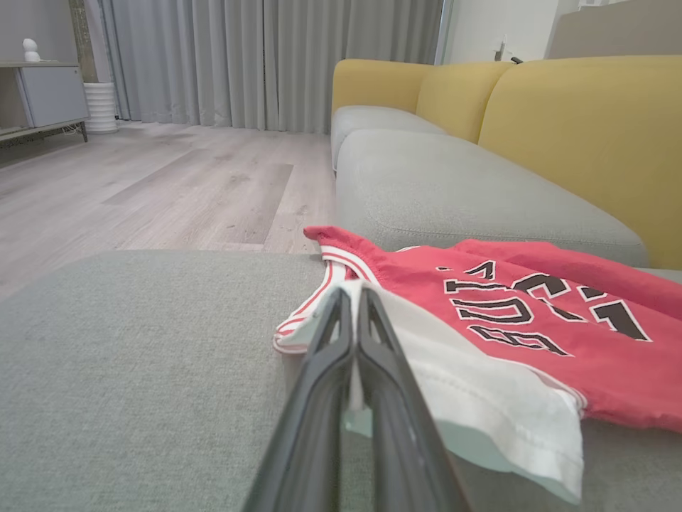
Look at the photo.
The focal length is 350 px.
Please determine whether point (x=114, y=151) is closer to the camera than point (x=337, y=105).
Yes
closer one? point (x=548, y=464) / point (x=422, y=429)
Point (x=422, y=429)
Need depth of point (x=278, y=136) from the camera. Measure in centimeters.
310 cm
